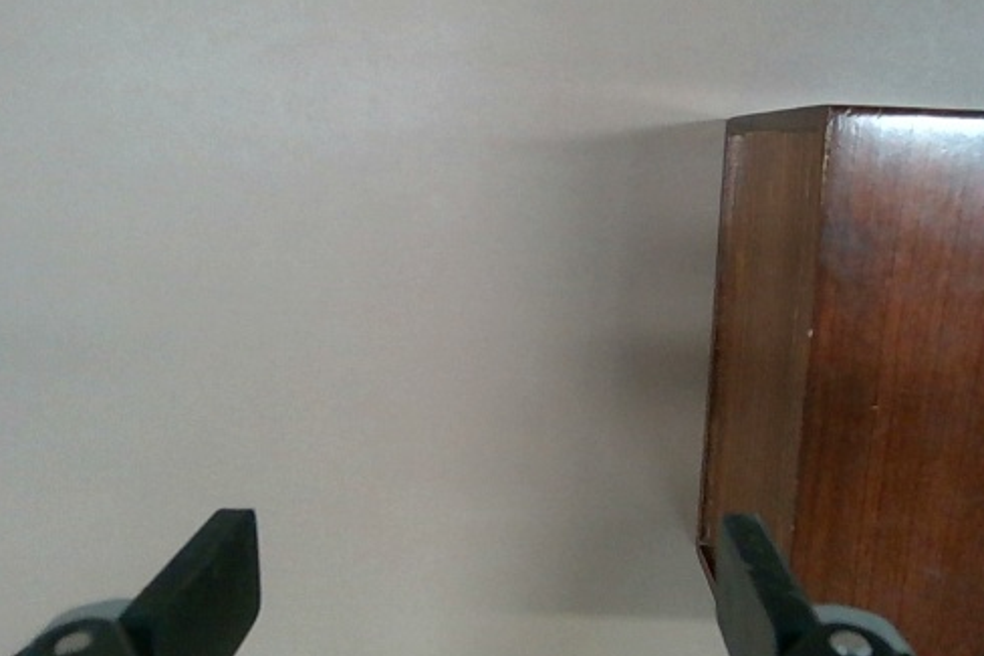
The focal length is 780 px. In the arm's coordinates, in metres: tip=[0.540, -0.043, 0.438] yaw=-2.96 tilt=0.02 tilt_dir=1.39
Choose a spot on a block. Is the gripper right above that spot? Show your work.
Block: at (944, 360)
Going straight down, the gripper lands at: (527, 279)
Gap right in the image ≈ 0.216 m
Gap up in the image ≈ -0.017 m
Image right, in the arm's axes = (cos(yaw), sin(yaw)) = (cos(-2.96), sin(-2.96)) = (-0.984, -0.181)
Image up, in the arm's axes = (-sin(yaw), cos(yaw)) = (0.181, -0.984)
Move = gap right * image right + gap up * image up = 0.216 * (-0.984, -0.181) + (-0.017) * (0.181, -0.984) = (-0.216, -0.022) m
New position = tip + move = (0.540, -0.043) + (-0.216, -0.022) = (0.324, -0.065) m
Distance to move = sqrt((-0.216)^2 + (-0.022)^2) = 0.217 m
Lined up (within 0.02 m)? 0.217 >= 0.02, so no
